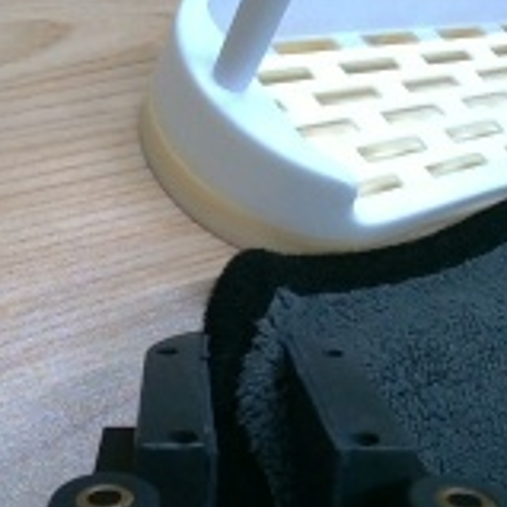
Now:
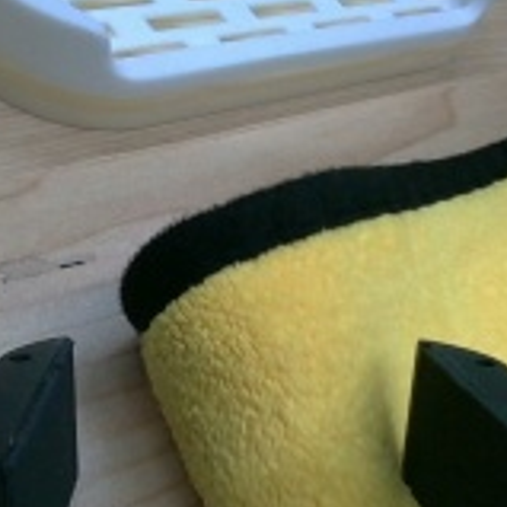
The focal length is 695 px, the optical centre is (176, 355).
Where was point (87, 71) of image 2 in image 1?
[326, 218]
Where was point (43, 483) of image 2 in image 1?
on the gripper
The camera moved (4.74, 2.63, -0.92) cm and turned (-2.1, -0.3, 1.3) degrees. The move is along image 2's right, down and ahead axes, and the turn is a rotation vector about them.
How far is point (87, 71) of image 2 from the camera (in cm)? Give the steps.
Match in image 1: (326, 218)
Lens distortion: small
With the camera's turn undone = (326, 218) rotated by (2.1, 0.3, -1.3) degrees = (328, 188)
Shift in x = 328 - 87 = 241 px
Pixels from centre = 328 - 176 = 152 px
Depth = (focal length * move right - pixels from centre * move ahead) / shift = (695 * 4.74 - 152 * (-0.92)) / 241 = (3294.3 - (-139.84)) / 241 = 3434.14 / 241 = 14.2 cm
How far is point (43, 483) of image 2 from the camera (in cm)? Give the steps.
Match in image 1: it moves with the camera, so can't triangulate
Estimated depth ~ 8.0 cm
